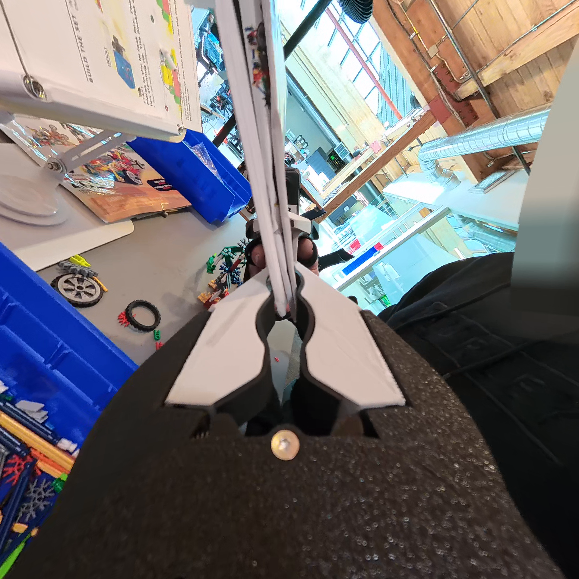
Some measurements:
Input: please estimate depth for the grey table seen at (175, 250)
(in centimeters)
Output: 45.4 centimeters
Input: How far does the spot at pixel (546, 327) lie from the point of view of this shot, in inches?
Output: 8.7 inches
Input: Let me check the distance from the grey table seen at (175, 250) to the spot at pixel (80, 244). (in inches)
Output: 6.0 inches
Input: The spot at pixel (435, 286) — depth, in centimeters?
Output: 40.1 centimeters
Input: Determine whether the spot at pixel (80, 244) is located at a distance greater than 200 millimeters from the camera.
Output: yes
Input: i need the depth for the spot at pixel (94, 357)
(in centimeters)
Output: 17.4 centimeters
